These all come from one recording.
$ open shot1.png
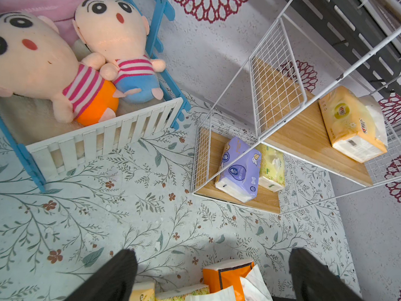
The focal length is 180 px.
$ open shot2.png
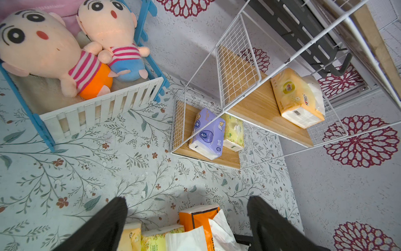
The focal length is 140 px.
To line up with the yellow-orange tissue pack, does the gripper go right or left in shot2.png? right
